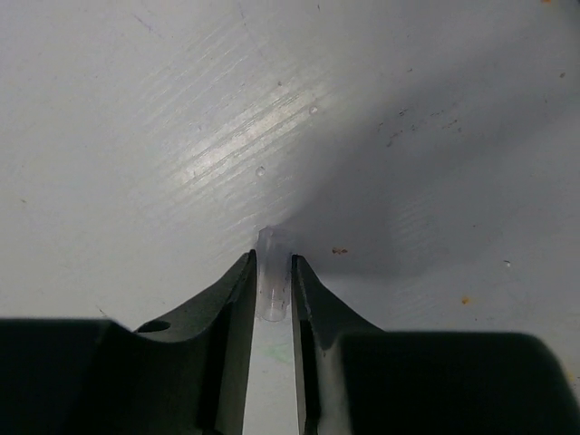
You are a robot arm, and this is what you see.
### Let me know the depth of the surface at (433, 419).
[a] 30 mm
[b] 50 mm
[a] 30 mm

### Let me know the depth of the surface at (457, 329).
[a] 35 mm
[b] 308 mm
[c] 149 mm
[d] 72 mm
[c] 149 mm

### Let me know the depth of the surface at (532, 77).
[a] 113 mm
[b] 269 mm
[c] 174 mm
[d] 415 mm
[a] 113 mm

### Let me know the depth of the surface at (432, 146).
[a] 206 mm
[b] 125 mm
[b] 125 mm

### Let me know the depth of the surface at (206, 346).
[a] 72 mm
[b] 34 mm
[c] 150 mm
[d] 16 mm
[a] 72 mm

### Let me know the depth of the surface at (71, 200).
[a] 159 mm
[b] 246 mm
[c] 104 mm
[a] 159 mm

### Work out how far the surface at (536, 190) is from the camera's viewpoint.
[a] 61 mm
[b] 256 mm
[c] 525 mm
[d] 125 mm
[d] 125 mm

